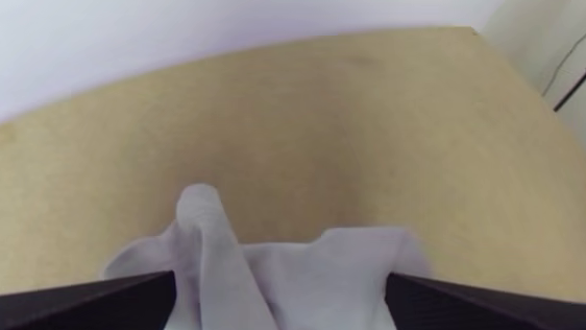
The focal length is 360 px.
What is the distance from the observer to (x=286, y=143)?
24.0 centimetres

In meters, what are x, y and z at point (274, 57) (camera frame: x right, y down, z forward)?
(-0.015, -0.090, 0.294)

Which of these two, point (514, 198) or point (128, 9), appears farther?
point (514, 198)

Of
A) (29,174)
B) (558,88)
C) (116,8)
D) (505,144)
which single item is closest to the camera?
(29,174)

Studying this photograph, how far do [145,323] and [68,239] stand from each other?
0.367ft

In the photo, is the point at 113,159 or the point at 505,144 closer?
the point at 113,159

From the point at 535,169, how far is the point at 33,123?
1.482ft

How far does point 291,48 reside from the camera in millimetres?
309

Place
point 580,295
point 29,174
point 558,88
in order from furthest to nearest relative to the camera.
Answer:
point 558,88 → point 580,295 → point 29,174

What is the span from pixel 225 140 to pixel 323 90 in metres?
0.099

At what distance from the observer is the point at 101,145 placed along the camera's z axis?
199 millimetres

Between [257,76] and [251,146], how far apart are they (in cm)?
7.1

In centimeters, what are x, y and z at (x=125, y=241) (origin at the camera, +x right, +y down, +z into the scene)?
(-8.7, 3.9, 17.0)

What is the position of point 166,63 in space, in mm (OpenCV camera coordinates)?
(-106, -87, 283)

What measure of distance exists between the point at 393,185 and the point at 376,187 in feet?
0.048

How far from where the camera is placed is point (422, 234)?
22.9cm

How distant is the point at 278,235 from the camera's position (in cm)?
19.9

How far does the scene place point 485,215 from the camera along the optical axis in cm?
25.8

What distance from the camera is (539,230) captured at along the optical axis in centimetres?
27.1

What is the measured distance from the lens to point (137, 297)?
78mm

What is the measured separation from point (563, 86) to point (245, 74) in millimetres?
1409

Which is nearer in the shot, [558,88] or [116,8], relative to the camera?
[116,8]

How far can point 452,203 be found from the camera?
10.03 inches
